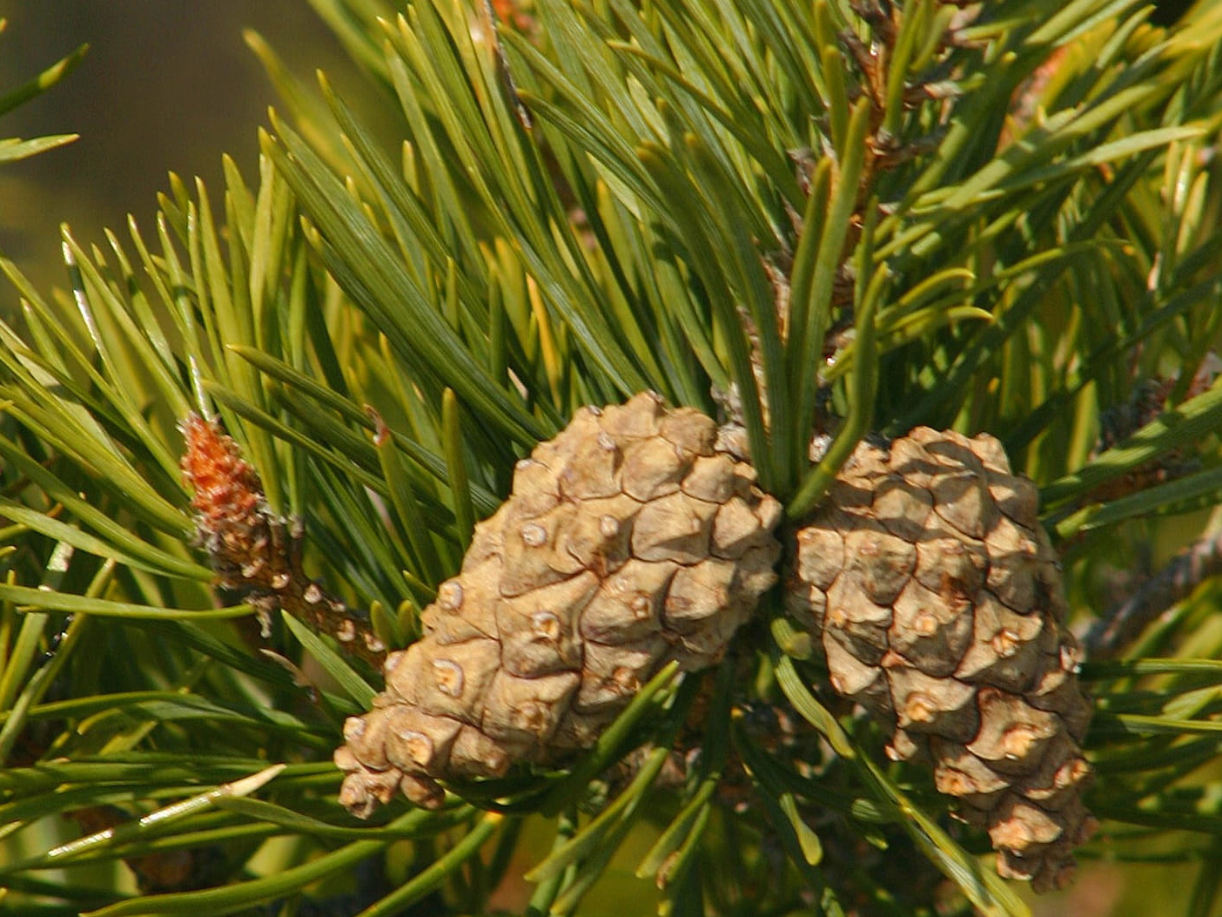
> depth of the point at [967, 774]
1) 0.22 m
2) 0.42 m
1
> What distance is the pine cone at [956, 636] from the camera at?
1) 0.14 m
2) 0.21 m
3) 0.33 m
2
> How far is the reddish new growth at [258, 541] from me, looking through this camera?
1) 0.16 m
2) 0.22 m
2
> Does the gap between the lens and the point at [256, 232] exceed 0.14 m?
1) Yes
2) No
1
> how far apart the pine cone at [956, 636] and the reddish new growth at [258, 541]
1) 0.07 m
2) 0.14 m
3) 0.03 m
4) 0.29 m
1
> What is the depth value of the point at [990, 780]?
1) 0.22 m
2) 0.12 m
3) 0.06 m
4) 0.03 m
1
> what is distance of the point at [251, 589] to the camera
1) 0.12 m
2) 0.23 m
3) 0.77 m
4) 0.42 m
2
